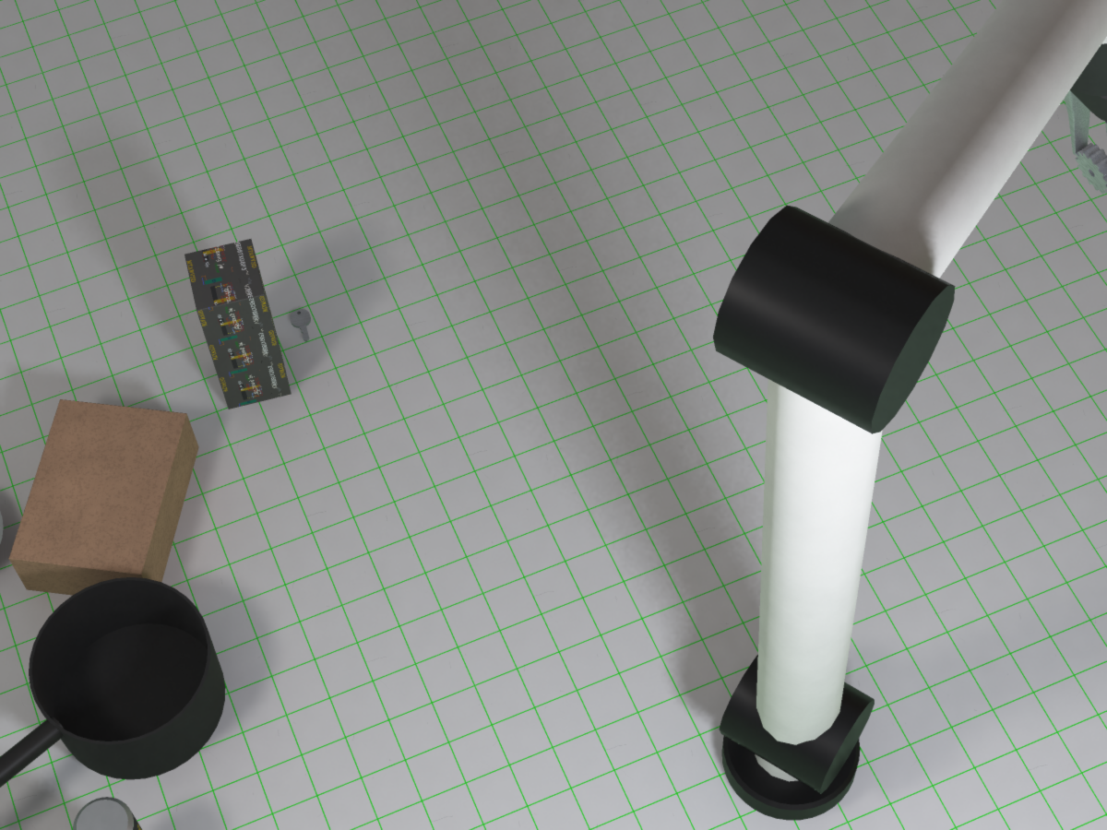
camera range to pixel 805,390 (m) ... 1.15
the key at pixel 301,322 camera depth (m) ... 2.16
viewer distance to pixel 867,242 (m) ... 1.16
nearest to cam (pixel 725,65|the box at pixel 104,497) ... box at pixel 104,497
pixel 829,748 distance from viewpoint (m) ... 1.74
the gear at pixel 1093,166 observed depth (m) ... 1.76
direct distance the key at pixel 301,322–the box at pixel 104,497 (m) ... 0.31
